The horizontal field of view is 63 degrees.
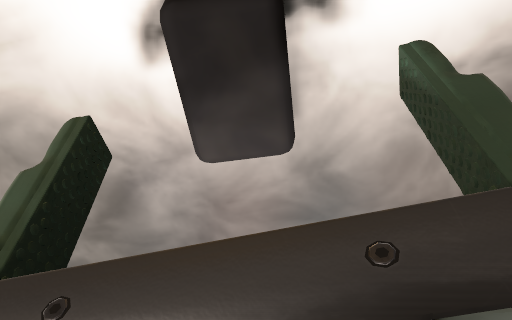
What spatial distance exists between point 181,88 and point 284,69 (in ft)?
0.147

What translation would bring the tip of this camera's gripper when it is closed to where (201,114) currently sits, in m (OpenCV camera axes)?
(-0.020, 0.000, 0.033)

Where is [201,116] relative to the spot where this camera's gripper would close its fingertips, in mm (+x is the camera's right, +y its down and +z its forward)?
(-20, 1, 34)

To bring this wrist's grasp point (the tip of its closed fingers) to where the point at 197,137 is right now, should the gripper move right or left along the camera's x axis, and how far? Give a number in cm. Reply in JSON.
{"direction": "left", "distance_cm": 2.3}

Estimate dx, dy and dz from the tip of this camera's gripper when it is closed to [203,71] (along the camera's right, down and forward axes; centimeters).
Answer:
(-1.8, -1.7, 2.1)

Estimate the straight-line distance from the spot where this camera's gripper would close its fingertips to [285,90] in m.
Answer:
0.036

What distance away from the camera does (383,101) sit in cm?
21.8

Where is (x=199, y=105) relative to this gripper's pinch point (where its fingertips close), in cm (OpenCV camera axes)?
(-2.0, -0.4, 3.0)

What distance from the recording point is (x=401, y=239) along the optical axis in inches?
2.38

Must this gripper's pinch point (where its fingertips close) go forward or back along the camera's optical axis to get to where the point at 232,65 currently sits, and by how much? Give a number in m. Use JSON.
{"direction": "forward", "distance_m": 0.020}

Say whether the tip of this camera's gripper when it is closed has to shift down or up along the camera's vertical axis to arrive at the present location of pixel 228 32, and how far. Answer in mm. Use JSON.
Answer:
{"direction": "up", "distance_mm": 30}

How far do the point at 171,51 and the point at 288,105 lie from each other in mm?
56

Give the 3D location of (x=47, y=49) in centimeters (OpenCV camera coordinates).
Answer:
(-9.8, -5.2, 19.5)

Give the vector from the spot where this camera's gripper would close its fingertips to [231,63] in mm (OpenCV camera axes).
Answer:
(-6, -19, 19)

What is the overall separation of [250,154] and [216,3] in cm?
7.1

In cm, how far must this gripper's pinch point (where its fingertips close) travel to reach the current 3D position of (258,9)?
3.8

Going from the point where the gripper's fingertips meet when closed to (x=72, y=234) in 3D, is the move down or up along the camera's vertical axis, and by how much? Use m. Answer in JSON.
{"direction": "down", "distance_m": 0.043}

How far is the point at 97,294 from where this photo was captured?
0.065m

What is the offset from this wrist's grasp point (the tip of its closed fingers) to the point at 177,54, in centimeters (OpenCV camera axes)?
(-2.8, -2.3, 1.7)

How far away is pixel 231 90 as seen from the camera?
17.8 centimetres
